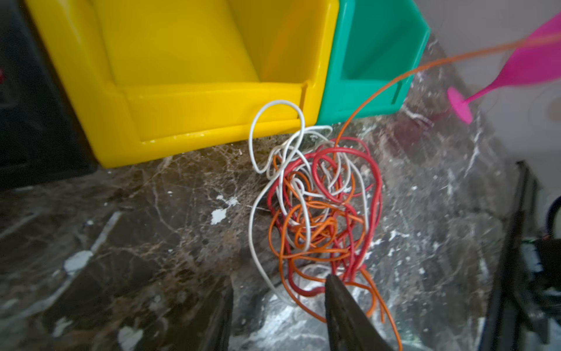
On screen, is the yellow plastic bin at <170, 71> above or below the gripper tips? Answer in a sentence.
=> The yellow plastic bin at <170, 71> appears above the gripper tips in the picture.
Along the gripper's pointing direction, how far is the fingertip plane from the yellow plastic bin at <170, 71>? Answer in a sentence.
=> The yellow plastic bin at <170, 71> lies ahead of the gripper tips, along the gripper axis, by 8.5 centimetres.
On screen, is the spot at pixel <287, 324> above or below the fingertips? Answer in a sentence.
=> In the photo, the spot at pixel <287, 324> is below the fingertips.
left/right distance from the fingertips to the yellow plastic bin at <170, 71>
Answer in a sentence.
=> I need to move sideways to line up with the yellow plastic bin at <170, 71>, and the move is 7.2 centimetres left.
